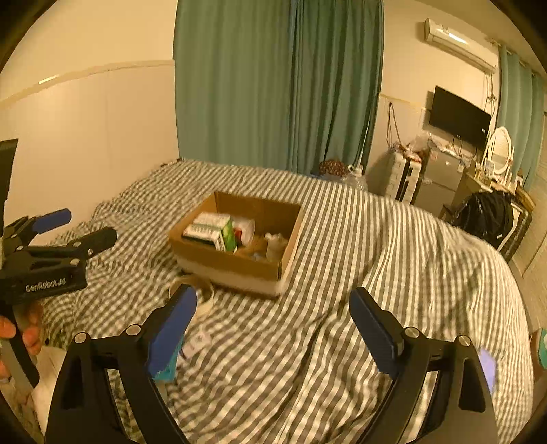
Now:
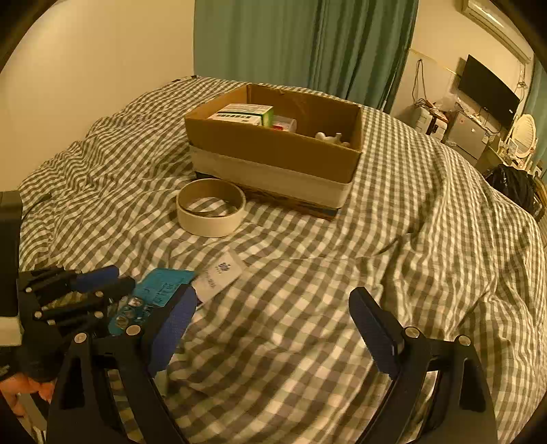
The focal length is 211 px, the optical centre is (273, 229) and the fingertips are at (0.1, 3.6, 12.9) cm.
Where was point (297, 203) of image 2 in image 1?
[249, 292]
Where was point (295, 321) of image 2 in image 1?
[238, 369]
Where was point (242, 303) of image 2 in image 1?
[209, 358]
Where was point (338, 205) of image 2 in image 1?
[276, 294]
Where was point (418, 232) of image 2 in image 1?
[345, 304]
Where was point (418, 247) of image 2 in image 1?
[341, 317]
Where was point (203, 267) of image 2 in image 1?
[188, 338]
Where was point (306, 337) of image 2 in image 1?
[246, 378]
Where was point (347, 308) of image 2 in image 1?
[272, 363]
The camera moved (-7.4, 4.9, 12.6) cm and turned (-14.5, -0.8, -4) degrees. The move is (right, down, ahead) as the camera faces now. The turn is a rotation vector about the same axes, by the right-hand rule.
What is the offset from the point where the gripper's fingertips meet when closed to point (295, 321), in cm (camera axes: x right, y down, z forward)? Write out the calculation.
In image 1: (238, 369)
Lens distortion: too large to triangulate
Estimated depth: about 16.4 cm
Right of the camera: about 1.8 cm
Down from the camera: about 7.7 cm
From the fingertips = (right, down, depth) - fingertips = (1.8, 7.7, 16.4) - (0.1, 3.6, 12.9) = (1.7, 4.1, 3.5) cm
Between the fingers? no
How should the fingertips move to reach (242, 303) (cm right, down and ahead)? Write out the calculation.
In image 1: (209, 358)
Lens distortion: too large to triangulate
Estimated depth: about 17.1 cm
Right of the camera: about -2.6 cm
Down from the camera: about 6.3 cm
From the fingertips = (right, down, depth) - fingertips = (-2.6, 6.3, 17.1) - (0.1, 3.6, 12.9) = (-2.7, 2.7, 4.2) cm
Between the fingers? no
